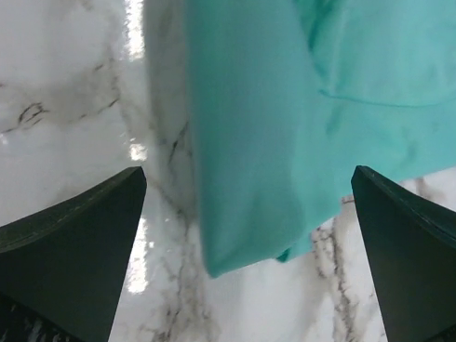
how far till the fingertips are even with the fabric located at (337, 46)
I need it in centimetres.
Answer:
About 11 centimetres.
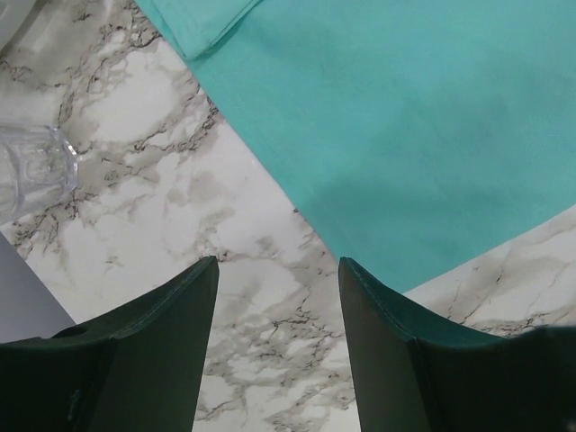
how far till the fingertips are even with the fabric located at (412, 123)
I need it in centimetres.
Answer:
About 9 centimetres.
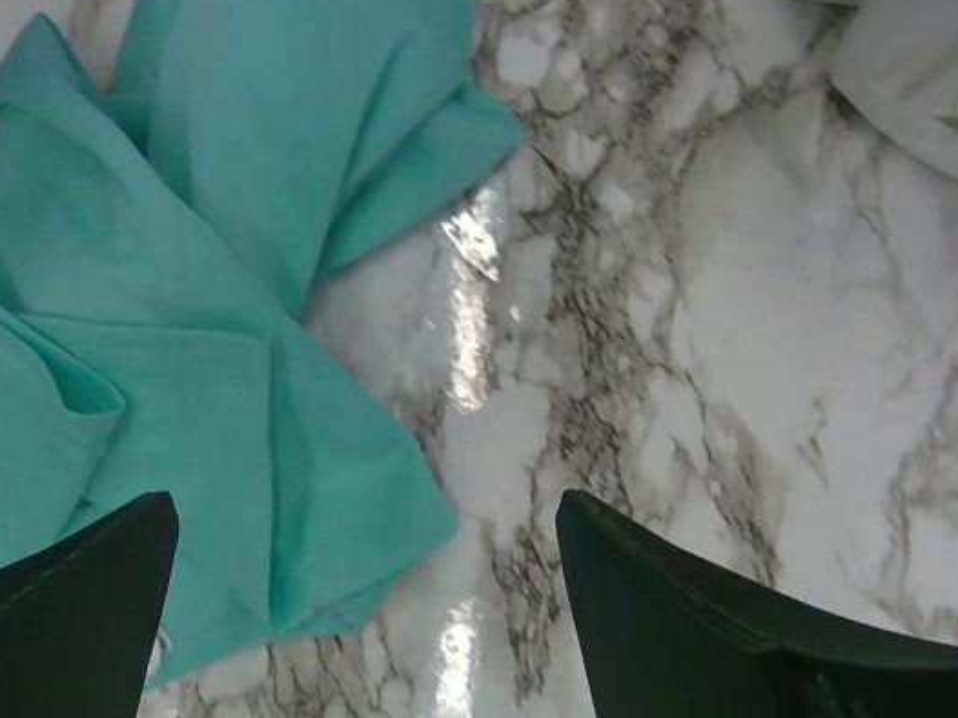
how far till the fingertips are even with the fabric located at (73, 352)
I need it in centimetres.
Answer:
About 9 centimetres.
